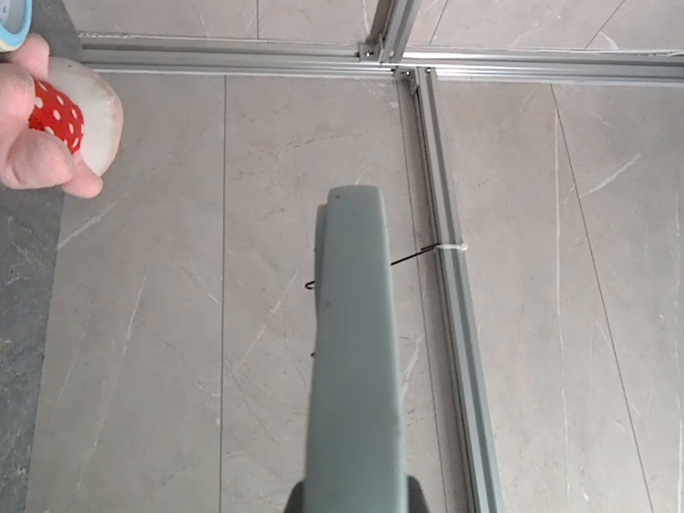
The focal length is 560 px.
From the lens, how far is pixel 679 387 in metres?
0.743

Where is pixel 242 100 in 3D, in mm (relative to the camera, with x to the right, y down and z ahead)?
(-139, -211, 784)

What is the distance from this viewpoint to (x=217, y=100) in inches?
30.70

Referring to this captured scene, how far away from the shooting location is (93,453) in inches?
25.07

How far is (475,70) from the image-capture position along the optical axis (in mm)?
831

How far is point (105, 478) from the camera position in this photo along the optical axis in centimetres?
63.2

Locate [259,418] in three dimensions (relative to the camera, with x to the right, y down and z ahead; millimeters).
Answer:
(-93, 169, 670)

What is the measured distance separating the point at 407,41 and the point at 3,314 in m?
0.566

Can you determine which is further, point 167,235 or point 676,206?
point 676,206

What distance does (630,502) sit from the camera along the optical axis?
69.2 cm

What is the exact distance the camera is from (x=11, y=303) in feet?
1.726

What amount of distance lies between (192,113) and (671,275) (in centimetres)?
70.6

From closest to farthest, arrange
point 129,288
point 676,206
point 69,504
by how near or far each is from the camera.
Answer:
point 69,504
point 129,288
point 676,206

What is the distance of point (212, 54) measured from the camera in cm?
77.1

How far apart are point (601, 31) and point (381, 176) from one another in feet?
1.290

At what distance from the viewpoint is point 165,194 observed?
731 millimetres

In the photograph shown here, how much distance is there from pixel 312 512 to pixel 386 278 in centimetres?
3.1

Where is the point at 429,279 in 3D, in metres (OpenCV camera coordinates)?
(0.117, 0.023, 0.739)

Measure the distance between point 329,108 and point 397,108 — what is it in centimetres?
10.1

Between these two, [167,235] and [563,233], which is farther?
[563,233]

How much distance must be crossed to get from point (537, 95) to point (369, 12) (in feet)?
0.985

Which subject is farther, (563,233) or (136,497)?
(563,233)

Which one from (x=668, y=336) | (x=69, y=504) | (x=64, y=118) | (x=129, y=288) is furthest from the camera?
(x=668, y=336)
